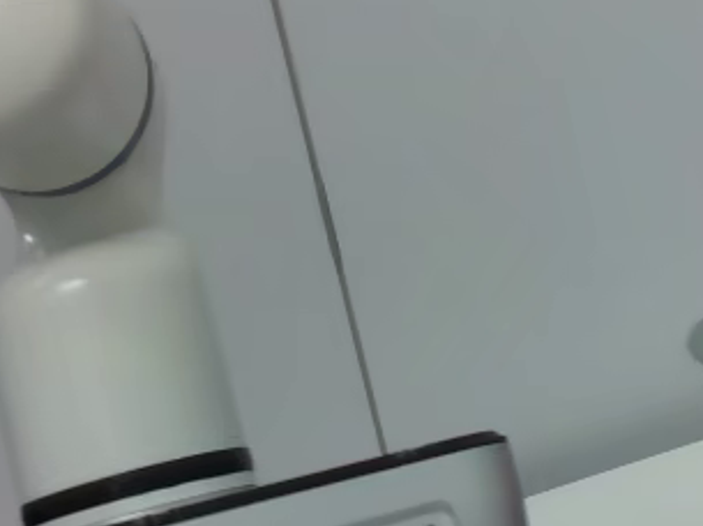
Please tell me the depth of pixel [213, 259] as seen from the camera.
Pixel [213, 259] appears at a camera distance of 76.5 cm.

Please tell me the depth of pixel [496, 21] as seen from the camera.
Pixel [496, 21] appears at a camera distance of 77.2 cm.

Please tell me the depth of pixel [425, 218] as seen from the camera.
Pixel [425, 218] appears at a camera distance of 78.9 cm.

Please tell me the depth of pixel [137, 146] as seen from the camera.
Pixel [137, 146] appears at a camera distance of 38.7 cm.

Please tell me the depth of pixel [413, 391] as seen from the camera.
Pixel [413, 391] appears at a camera distance of 81.3 cm.

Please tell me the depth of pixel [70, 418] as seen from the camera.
Pixel [70, 418] appears at a camera distance of 35.7 cm.

